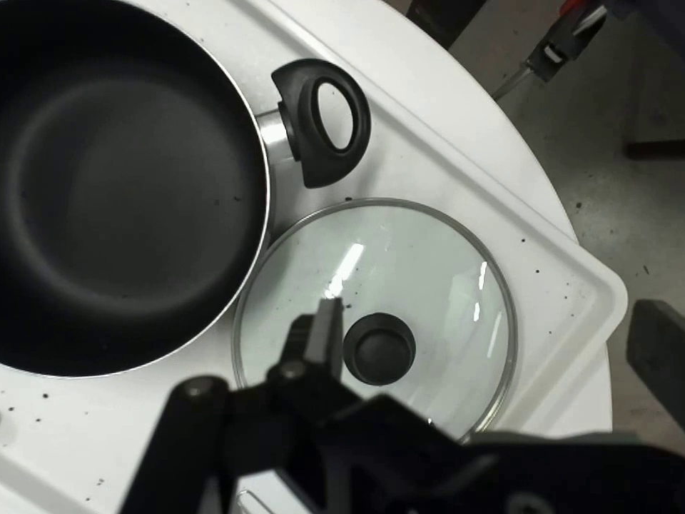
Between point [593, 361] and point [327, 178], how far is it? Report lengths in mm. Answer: 299 millimetres.
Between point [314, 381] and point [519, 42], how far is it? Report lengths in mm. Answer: 1268 millimetres.
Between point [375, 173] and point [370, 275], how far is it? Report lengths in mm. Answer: 91 millimetres.
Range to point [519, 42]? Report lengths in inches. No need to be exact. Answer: 47 inches.
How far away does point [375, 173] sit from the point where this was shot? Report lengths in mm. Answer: 460 millimetres.
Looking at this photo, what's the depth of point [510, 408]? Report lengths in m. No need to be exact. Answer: 0.48 metres.
